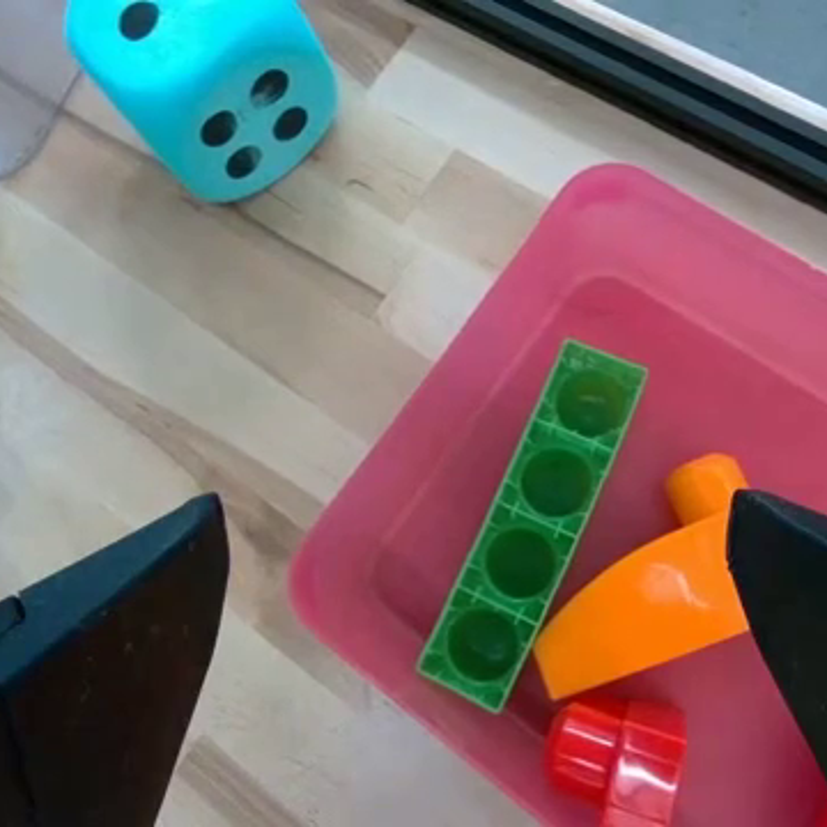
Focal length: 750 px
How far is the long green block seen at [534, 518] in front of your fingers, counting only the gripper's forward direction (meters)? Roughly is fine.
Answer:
0.13 m
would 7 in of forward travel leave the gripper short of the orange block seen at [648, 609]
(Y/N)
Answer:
N
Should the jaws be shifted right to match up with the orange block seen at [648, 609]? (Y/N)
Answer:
Y
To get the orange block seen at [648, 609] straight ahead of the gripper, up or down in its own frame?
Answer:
Down
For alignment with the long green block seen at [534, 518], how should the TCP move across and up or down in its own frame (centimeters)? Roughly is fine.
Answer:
Right: 3 cm, then down: 7 cm
